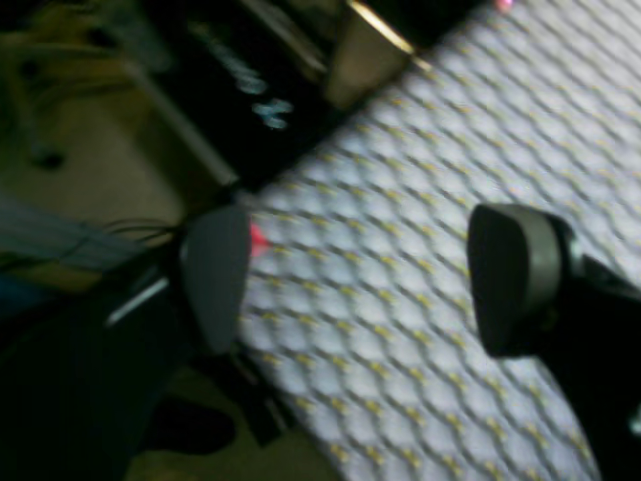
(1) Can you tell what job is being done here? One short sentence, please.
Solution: No clear task can be made out, as the open gripper is just hovering over a mostly bare surface.
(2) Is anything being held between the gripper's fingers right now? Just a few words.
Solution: Nothing, the fingers are apart
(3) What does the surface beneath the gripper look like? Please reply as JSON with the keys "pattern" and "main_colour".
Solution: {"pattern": "repeating scallops with small yellow marks", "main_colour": "pale grey"}
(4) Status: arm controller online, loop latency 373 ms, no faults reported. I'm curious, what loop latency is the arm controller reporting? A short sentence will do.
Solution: The arm controller reports a loop latency of 373 ms.
(5) Say the depth of the scallop-patterned cloth at pixel (x=532, y=119).
Solution: 292mm.
(6) Which one is less deep in the scene, the spot at (x=292, y=27) or the spot at (x=451, y=121)?
Solution: That's the spot at (x=451, y=121).
